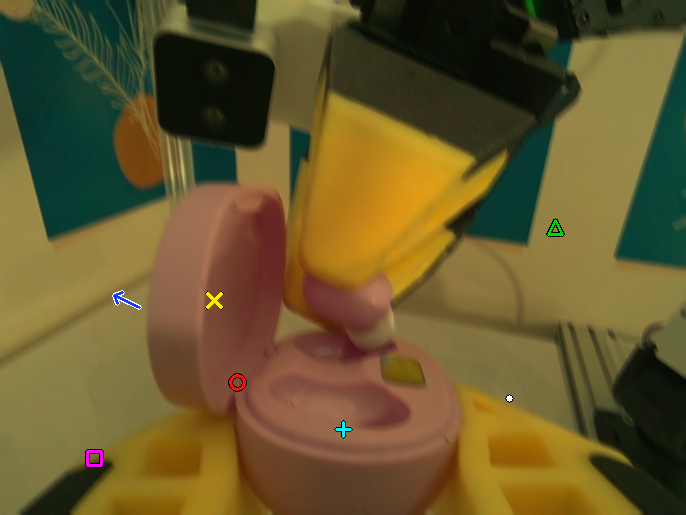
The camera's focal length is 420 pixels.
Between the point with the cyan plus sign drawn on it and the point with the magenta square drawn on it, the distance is 3.8 centimetres.
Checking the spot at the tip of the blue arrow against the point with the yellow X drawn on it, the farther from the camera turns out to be the spot at the tip of the blue arrow.
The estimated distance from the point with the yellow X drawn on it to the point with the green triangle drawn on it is 66.5 centimetres.
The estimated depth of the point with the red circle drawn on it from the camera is 7.6 centimetres.
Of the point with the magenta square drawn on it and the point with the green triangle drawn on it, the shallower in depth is the point with the magenta square drawn on it.
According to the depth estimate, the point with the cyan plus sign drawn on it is 6.1 centimetres from the camera.
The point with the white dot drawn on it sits 52.2 centimetres from the camera.
